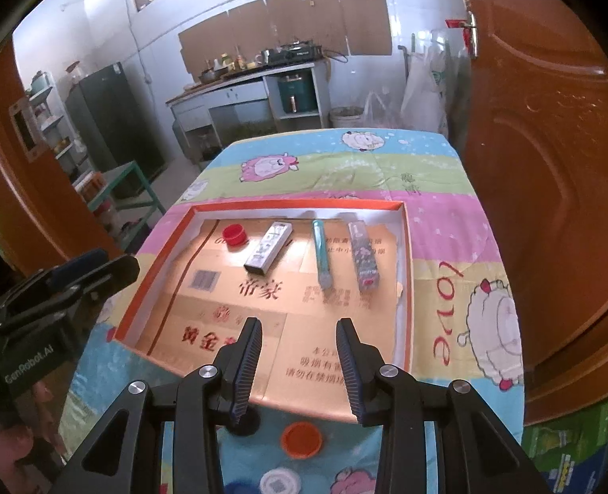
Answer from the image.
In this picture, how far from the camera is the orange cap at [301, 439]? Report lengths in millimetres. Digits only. 144
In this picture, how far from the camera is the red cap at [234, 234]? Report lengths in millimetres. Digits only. 322
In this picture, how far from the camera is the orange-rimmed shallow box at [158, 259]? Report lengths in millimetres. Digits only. 287
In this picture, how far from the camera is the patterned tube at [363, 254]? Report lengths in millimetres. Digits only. 237
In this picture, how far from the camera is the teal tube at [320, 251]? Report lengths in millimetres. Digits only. 245
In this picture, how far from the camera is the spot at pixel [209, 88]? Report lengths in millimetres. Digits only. 1382
